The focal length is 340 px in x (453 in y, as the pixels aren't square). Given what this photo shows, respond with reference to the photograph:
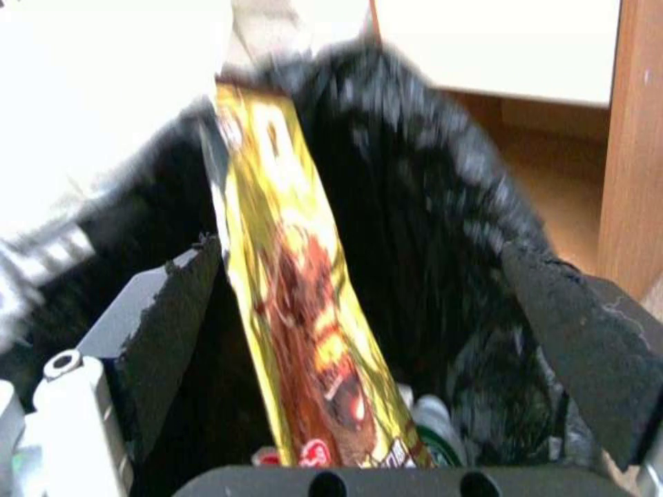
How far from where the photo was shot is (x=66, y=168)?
0.448 m

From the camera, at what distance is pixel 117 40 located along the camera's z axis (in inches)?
18.04

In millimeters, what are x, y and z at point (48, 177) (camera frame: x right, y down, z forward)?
(-373, -72, 440)

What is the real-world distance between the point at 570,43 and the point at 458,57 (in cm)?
15.2

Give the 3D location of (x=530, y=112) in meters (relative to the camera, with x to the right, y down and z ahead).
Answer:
(0.445, -0.232, 0.756)

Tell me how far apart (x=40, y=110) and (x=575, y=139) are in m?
0.907

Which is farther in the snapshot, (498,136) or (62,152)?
(498,136)

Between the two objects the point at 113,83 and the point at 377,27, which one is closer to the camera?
the point at 113,83

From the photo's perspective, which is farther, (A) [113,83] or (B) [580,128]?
(B) [580,128]

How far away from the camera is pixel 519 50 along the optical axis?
0.402m

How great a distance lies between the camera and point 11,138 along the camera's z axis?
0.421m

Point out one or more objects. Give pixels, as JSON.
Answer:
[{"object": "bottle cap", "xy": [436, 420]}]

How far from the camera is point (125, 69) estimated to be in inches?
18.22

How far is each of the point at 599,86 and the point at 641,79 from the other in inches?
1.51

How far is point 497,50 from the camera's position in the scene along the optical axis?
1.397 ft

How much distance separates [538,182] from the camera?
63.8 centimetres

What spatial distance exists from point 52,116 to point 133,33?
132 millimetres

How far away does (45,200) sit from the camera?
44.1 cm
